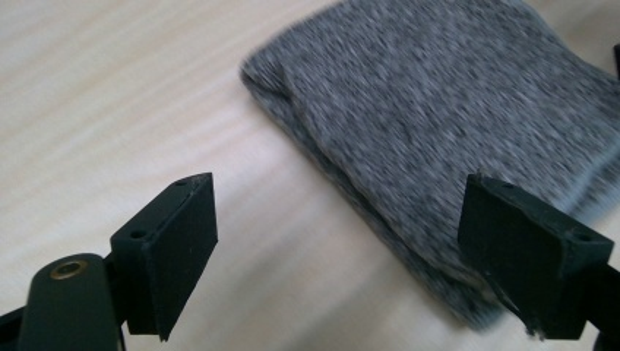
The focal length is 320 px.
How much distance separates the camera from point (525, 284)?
0.07 m

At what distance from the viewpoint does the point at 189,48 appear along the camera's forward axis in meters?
0.17

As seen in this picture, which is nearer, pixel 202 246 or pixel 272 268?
pixel 202 246

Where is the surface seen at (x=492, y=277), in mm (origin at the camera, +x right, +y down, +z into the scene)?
(46, 26, 80)

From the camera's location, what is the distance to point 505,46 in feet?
0.51

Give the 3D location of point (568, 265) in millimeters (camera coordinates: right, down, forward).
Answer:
(50, 17, 61)

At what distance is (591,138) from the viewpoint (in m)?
0.13

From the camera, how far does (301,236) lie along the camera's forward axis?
0.13 m

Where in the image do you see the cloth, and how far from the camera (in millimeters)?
(437,125), 136 millimeters

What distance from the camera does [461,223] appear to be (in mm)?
90

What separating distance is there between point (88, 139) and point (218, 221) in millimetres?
73

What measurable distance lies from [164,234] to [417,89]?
122 millimetres

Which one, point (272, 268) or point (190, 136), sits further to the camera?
point (190, 136)

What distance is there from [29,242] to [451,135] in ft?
0.57

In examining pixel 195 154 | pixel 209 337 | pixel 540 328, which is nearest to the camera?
pixel 540 328

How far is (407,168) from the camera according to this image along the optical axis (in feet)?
0.43

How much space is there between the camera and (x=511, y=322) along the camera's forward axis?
11.9cm

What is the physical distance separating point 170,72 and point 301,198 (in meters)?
0.10
